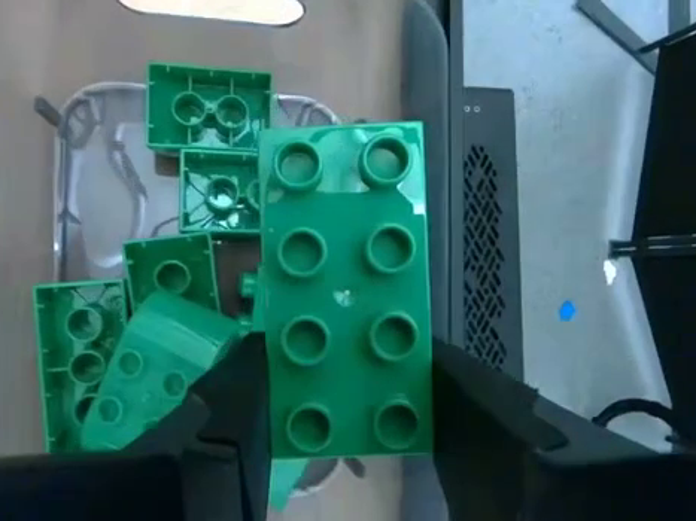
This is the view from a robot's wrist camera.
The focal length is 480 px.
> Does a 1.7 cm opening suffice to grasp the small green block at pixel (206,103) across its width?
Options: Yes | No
No
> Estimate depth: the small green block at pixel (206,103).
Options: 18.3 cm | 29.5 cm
18.3 cm
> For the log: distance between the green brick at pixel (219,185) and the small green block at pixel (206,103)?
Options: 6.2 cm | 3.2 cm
3.2 cm
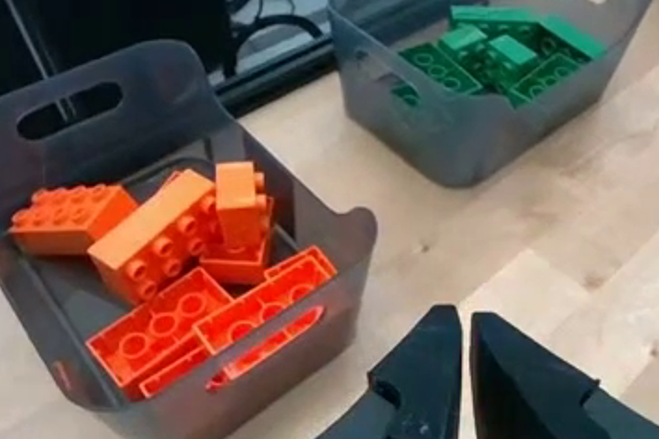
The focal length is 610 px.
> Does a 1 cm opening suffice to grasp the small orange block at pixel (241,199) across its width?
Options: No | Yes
No
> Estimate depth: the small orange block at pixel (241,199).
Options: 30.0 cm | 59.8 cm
30.0 cm
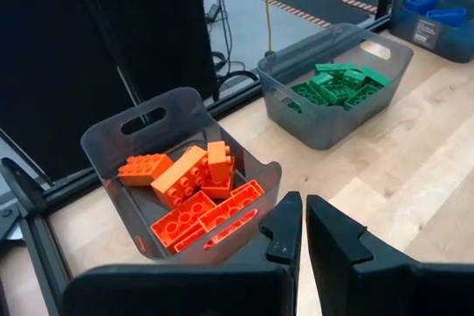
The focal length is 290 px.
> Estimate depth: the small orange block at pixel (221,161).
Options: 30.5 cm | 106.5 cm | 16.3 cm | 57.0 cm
30.5 cm
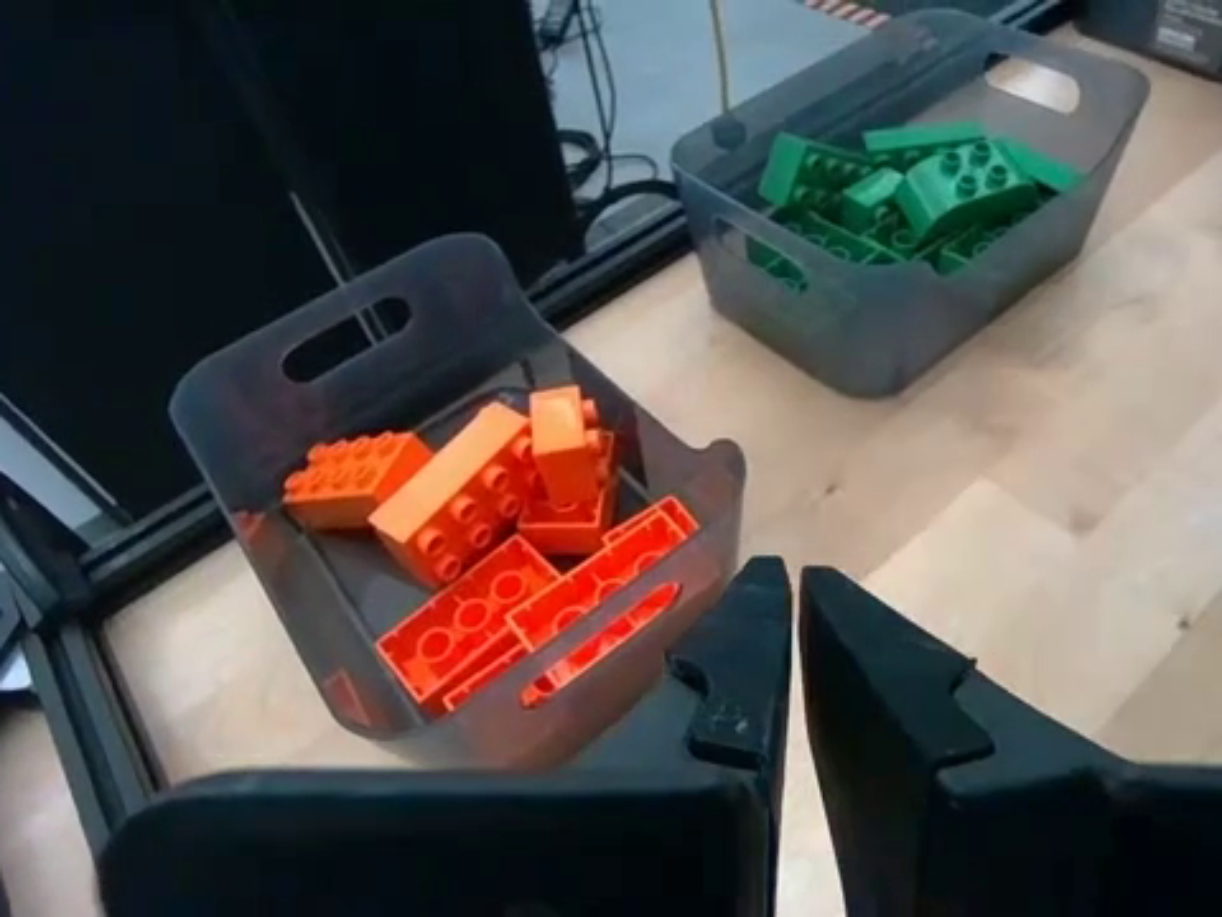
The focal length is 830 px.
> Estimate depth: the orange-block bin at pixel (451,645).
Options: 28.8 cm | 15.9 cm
28.8 cm
